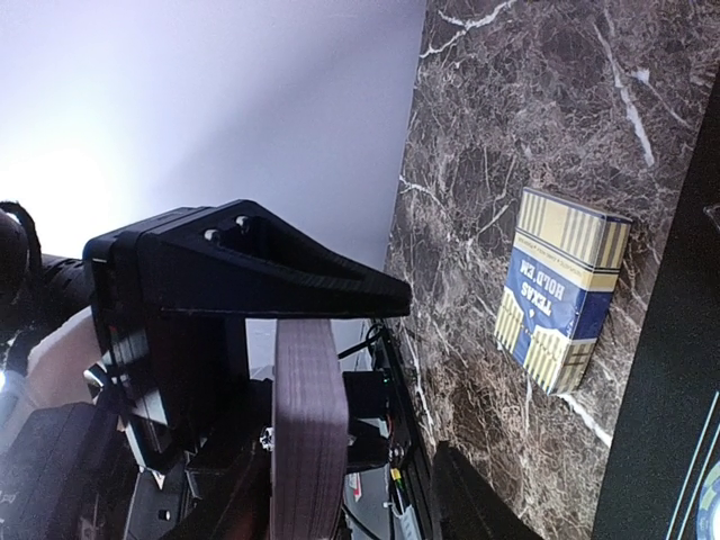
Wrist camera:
**Determine whether pixel (327, 322) is located at a distance greater than 5.5 centimeters from the camera.
Options: Yes | No**
Yes

**Is pixel (203, 145) nearer the camera than pixel (73, 368), or is it the reverse?
Options: pixel (203, 145) | pixel (73, 368)**
pixel (73, 368)

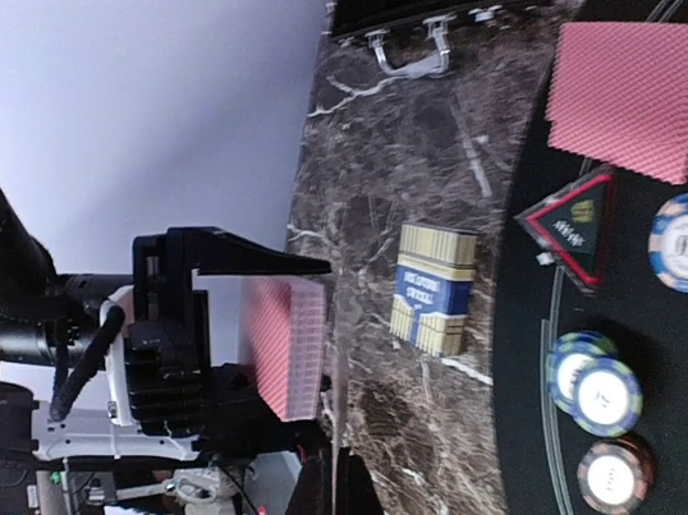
**Determine whether pixel (480, 83) is located at a distance greater than 40 centimeters from the camera.
Options: Yes | No**
No

**Is pixel (10, 353) nearer the camera than pixel (220, 69), or is it the reverse?
Options: pixel (220, 69) | pixel (10, 353)**
pixel (10, 353)

